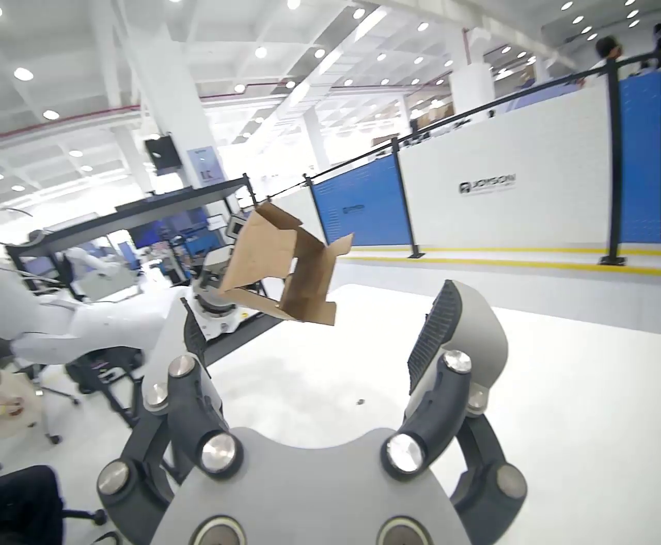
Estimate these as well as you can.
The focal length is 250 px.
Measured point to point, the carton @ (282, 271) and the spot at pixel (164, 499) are 14.9 cm apart.
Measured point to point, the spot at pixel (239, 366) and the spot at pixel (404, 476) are 63.5 cm apart.
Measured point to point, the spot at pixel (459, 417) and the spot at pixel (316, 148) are 625.6 cm apart.
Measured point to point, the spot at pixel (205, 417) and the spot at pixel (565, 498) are 36.9 cm apart.
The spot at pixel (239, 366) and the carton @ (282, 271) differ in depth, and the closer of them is the carton @ (282, 271).
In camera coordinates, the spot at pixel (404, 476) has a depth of 5.5 cm.
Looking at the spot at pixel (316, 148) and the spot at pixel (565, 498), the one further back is the spot at pixel (316, 148).
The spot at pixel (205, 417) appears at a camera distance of 7.0 cm.
